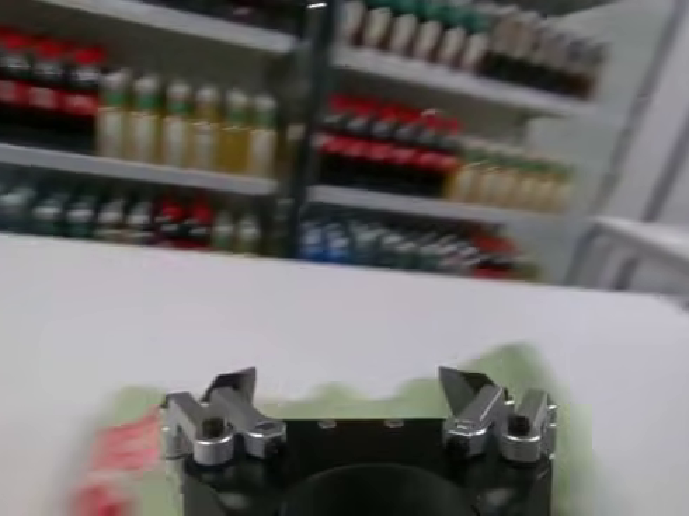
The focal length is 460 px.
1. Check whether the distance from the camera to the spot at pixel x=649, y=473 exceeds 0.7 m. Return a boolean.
False
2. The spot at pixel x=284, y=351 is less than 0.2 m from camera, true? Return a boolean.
False
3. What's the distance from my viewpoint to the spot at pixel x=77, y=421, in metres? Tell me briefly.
0.291 m, roughly.
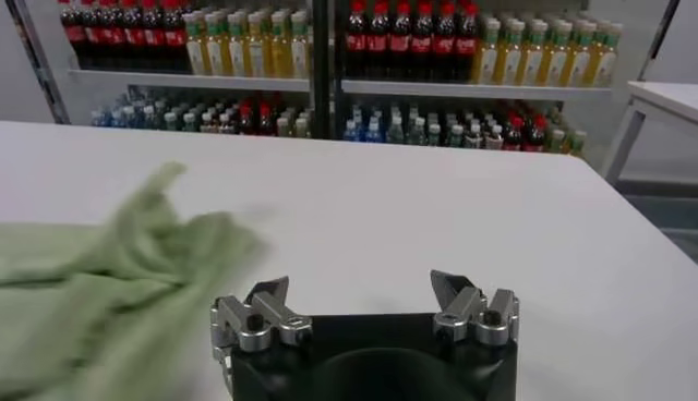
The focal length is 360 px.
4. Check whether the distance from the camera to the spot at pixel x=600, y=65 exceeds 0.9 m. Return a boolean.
True
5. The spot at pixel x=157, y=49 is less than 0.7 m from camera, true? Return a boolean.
False
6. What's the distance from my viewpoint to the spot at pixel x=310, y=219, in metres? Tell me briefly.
0.412 m, roughly.
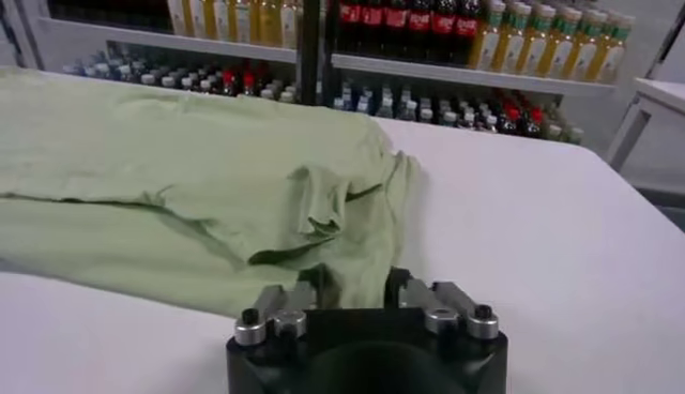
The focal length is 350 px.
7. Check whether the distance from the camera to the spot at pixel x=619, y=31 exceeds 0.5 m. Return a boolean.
True
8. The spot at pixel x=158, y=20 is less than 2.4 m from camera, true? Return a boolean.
True
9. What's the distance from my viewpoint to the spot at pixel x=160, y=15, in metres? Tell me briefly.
1.089 m, roughly.
